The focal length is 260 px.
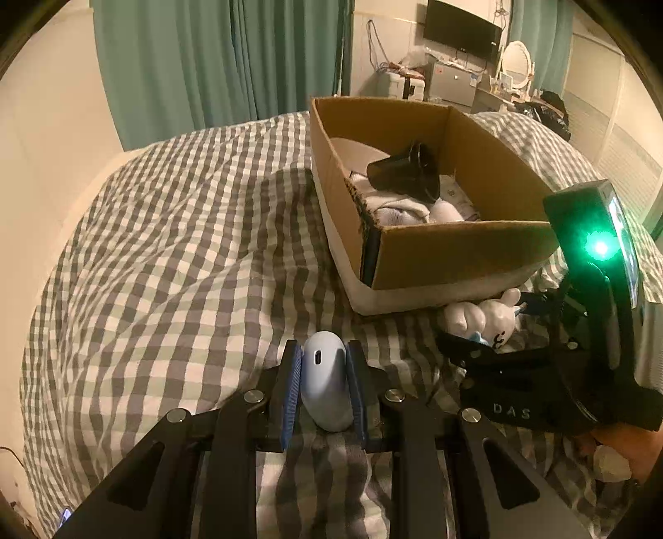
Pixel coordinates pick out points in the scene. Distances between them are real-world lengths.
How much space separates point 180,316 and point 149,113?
1.041 meters

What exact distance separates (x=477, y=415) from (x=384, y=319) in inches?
5.52

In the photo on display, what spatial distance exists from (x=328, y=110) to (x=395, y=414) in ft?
0.936

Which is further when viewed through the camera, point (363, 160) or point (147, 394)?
point (363, 160)

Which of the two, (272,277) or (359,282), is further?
(272,277)

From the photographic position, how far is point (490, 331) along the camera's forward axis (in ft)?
0.518

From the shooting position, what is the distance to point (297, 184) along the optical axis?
0.282 meters

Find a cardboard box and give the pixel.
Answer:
(468, 253)

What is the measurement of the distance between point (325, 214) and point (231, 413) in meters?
0.183

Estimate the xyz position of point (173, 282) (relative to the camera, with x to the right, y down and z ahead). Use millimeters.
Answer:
(-108, -2, 165)

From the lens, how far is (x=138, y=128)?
0.607 m

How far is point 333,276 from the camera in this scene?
212 millimetres

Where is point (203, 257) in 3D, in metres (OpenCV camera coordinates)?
(-0.096, -0.022, 0.191)

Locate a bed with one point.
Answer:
(165, 231)

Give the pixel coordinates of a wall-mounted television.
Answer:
(462, 30)

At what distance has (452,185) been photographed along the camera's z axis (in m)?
0.260

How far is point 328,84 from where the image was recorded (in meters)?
1.653

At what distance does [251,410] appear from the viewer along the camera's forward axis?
70mm

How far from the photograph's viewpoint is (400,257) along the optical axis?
0.409 feet

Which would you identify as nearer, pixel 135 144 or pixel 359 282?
pixel 359 282

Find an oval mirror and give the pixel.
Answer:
(517, 62)
